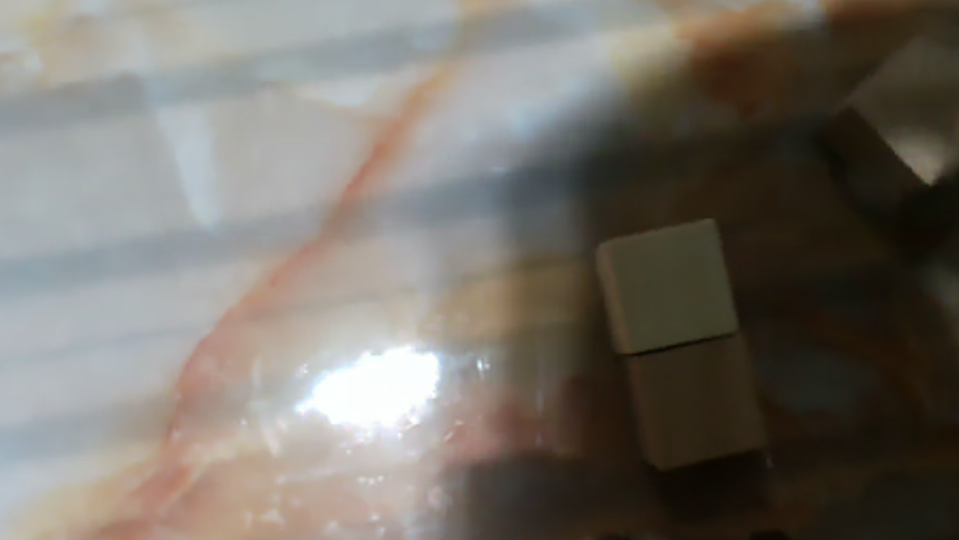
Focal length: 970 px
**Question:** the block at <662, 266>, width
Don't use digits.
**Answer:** Three centimetres.

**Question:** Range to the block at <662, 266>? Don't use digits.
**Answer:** Twenty-five centimetres.

